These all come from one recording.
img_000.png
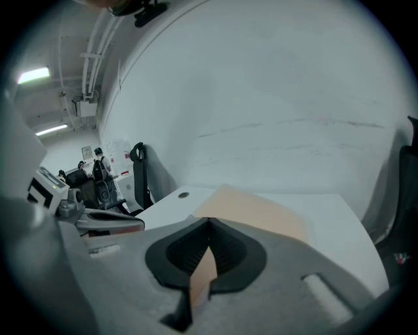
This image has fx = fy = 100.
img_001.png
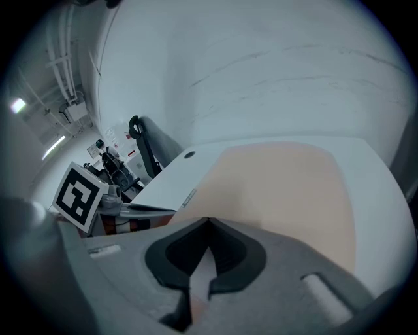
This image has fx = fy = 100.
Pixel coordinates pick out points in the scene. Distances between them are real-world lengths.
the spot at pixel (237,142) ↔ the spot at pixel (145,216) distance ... 43.9 centimetres
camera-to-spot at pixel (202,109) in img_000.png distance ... 48.6 centimetres
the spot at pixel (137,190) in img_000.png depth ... 85.0 centimetres
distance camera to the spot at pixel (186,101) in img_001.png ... 45.9 centimetres
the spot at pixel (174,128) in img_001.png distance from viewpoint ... 64.3 centimetres
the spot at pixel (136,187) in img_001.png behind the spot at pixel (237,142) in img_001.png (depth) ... 58.4 centimetres
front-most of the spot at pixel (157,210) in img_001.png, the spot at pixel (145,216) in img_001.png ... the spot at pixel (145,216) in img_001.png
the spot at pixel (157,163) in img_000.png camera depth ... 83.5 centimetres
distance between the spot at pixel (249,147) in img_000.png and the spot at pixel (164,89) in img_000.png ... 69.6 centimetres
